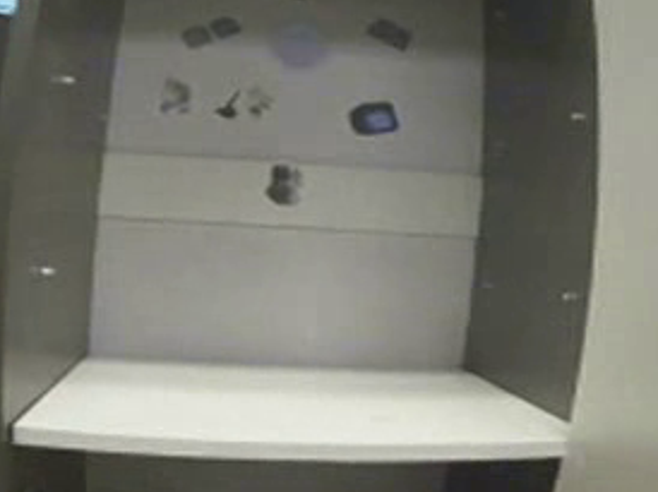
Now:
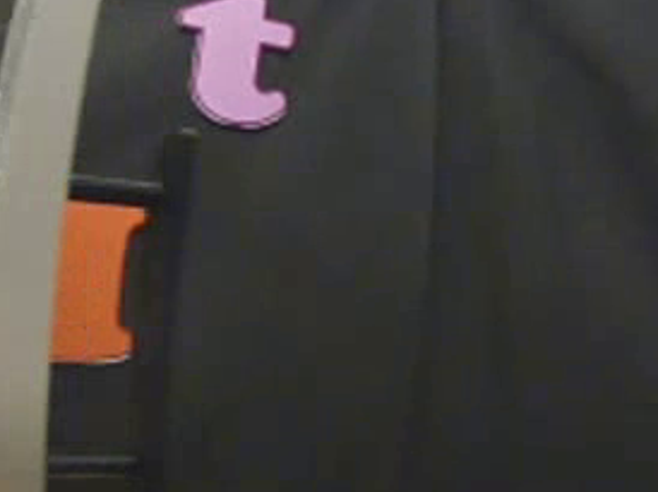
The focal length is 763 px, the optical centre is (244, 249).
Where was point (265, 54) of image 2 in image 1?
out of view
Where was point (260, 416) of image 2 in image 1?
out of view
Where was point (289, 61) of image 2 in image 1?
out of view
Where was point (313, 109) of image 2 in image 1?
out of view
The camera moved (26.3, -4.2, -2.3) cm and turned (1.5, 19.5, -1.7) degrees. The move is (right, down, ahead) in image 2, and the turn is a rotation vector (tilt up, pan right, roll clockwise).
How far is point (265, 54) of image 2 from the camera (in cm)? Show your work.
Same point in image 1: out of view, so can't triangulate
Estimated depth ≈ 116.8 cm
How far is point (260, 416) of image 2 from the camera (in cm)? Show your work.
Same point in image 1: out of view, so can't triangulate
Estimated depth ≈ 112.5 cm
